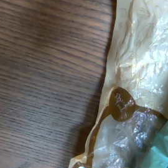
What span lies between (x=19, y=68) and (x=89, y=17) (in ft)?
0.209

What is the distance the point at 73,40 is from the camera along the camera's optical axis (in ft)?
0.471

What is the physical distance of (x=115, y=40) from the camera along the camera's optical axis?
142 mm

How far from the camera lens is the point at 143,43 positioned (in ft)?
0.390

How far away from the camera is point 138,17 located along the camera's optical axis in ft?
0.388

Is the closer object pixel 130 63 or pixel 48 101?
pixel 130 63

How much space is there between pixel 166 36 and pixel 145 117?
0.166 ft

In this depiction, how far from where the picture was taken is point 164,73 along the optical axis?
0.120m

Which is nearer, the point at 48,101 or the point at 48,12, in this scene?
the point at 48,12

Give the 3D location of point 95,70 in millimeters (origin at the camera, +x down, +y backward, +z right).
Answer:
(-10, -151, 8)

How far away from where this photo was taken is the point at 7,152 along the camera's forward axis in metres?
0.178

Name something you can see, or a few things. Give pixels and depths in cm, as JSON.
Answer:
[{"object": "pouch", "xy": [148, 66], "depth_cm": 12.1}]

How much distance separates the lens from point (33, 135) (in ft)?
0.563

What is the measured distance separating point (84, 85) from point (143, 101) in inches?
1.86

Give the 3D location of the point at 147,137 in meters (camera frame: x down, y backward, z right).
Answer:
(0.035, -0.132, 0.041)

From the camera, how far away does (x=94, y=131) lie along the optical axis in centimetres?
15.3

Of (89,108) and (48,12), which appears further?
(89,108)

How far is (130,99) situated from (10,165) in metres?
0.130
